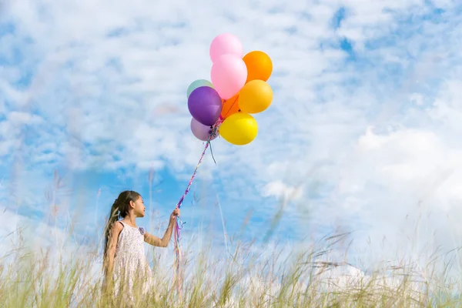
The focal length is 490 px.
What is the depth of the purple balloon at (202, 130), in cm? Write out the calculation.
Endpoints: (190, 122), (217, 136)
Actual size ≈ 31.6 cm
Size in the image = √((217 - 190)² + (136 - 122)²) = 30 px
Distance from the camera = focal length × actual size / size in the image = 490 × 31.6 / 30 = 516.1 cm
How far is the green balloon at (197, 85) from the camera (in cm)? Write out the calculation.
Endpoints: (186, 94), (212, 84)
Actual size ≈ 29.7 cm
Size in the image = √((212 - 186)² + (94 - 84)²) = 28 px
Distance from the camera = focal length × actual size / size in the image = 490 × 29.7 / 28 = 519.8 cm
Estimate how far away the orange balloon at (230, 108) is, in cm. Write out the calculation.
Endpoints: (238, 94), (222, 119)
Actual size ≈ 30.1 cm
Size in the image = √((238 - 222)² + (119 - 94)²) = 30 px
Distance from the camera = focal length × actual size / size in the image = 490 × 30.1 / 30 = 491.6 cm
